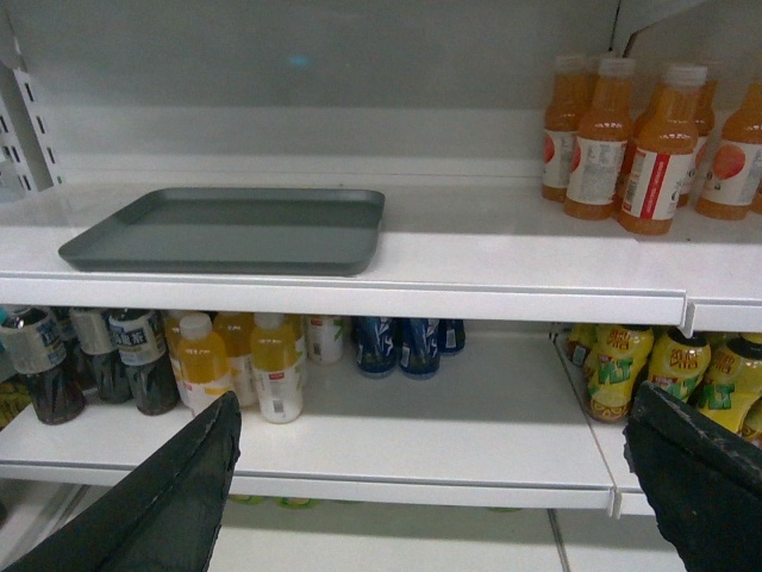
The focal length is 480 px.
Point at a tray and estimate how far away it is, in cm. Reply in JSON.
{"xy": [335, 243], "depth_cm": 55.7}
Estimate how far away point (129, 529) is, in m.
0.064
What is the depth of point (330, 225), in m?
0.607
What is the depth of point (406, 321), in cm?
75.8
